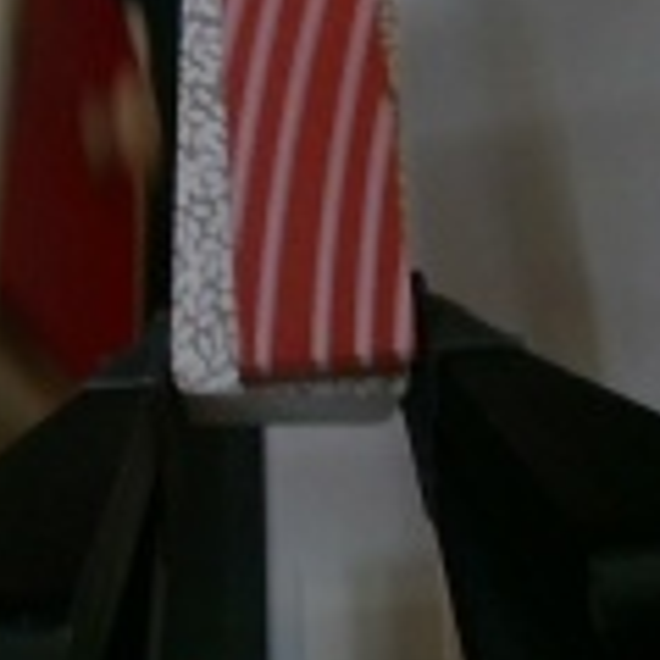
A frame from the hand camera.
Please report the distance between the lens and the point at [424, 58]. Around 304 millimetres.
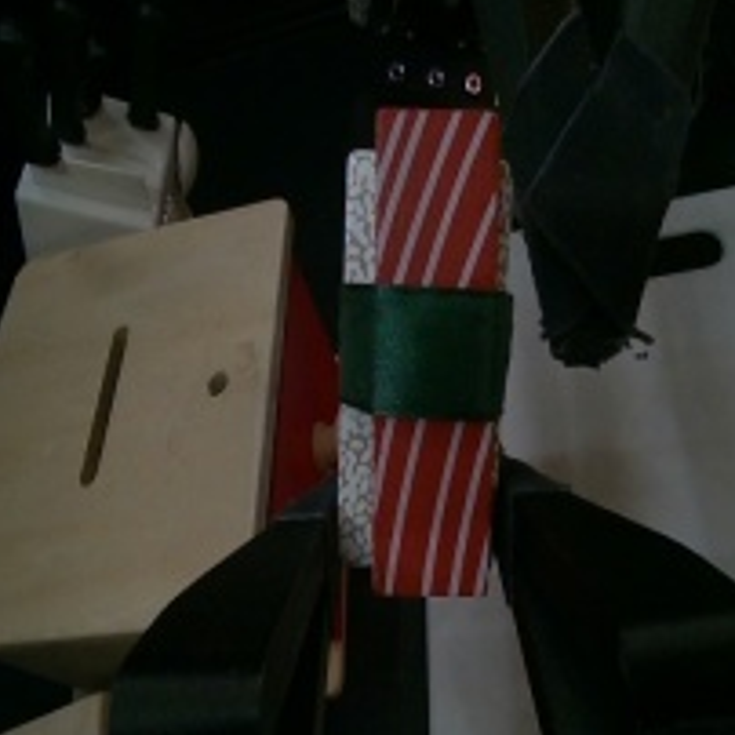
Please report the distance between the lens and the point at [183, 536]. Around 204 millimetres.
